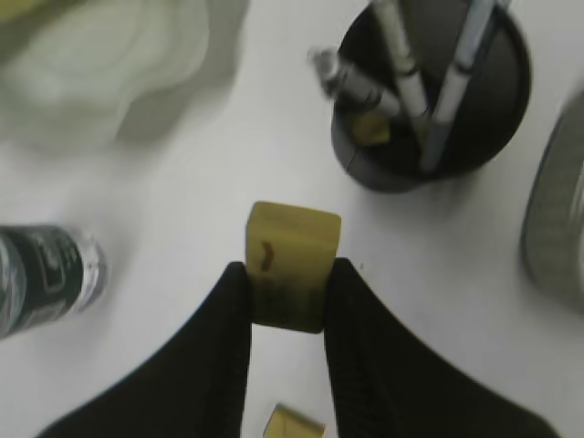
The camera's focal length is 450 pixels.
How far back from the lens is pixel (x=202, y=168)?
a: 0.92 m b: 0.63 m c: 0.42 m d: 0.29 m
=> d
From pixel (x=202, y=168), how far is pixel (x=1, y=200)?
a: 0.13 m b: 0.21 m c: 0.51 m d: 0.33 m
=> a
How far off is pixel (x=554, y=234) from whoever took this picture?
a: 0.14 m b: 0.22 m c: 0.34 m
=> b
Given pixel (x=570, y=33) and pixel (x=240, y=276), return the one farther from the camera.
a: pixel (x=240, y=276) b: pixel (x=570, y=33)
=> b
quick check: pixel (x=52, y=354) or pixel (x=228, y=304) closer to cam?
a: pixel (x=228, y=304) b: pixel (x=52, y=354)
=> a
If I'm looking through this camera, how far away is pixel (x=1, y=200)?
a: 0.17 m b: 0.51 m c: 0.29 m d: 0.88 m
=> c
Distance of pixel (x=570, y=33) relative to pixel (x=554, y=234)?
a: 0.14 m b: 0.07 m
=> a
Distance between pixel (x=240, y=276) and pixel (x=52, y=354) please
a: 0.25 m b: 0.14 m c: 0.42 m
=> a
